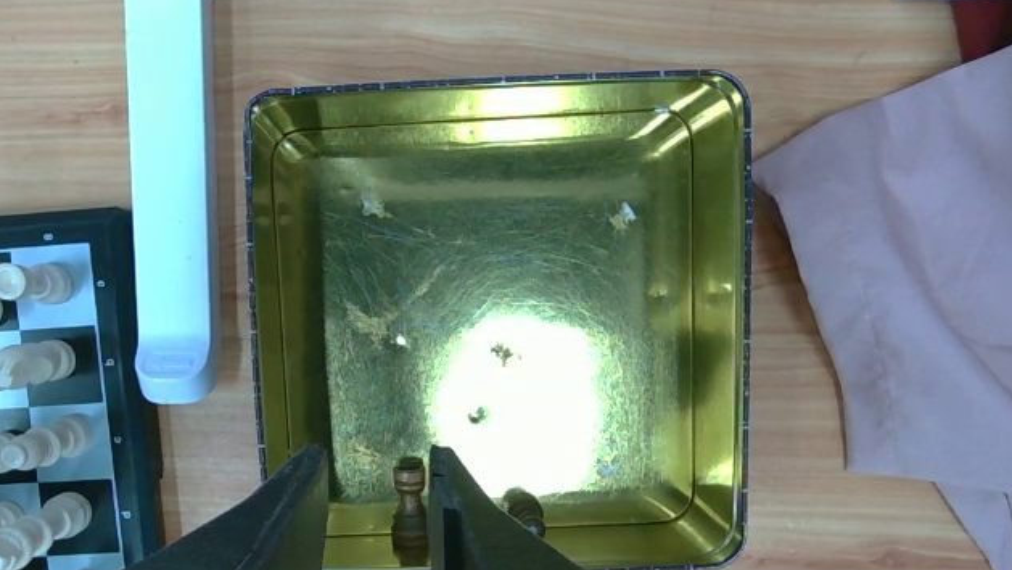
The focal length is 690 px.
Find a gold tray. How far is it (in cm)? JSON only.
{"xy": [502, 219], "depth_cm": 28.0}
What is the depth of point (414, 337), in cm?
28.6
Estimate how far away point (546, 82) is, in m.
0.231
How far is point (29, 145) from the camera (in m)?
0.287
